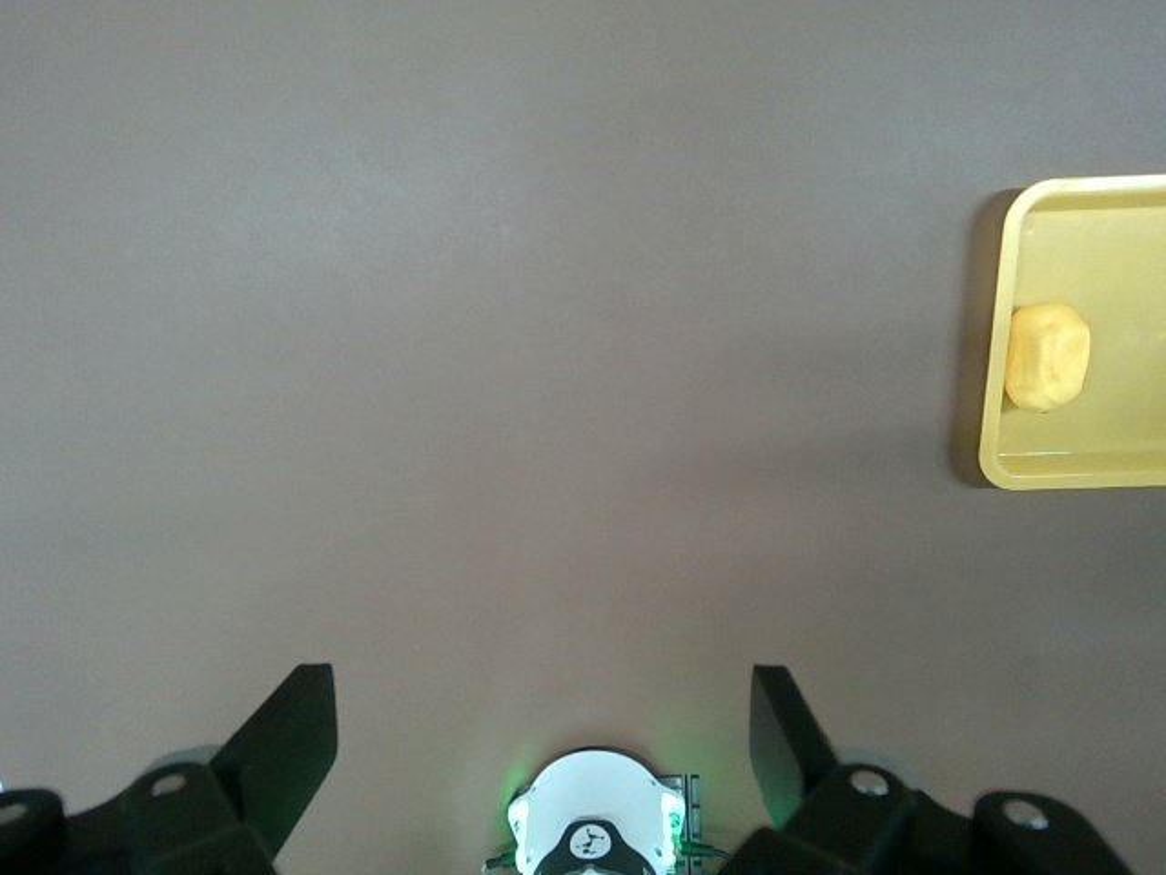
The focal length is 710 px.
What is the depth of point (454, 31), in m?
0.57
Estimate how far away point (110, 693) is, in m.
0.73
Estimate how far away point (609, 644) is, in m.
0.70
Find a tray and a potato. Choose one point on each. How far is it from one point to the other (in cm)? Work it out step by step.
Tray: pixel (1001, 465), depth ≈ 62.6 cm
Potato: pixel (1048, 356), depth ≈ 57.6 cm
Gap in the image plane ≈ 9.2 cm
Depth gap = 62.6 - 57.6 = 5.0 cm
Straight-line distance = √(gap in the image plane² + depth gap²) = √(9.2² + 5.0²) = 10.5 cm
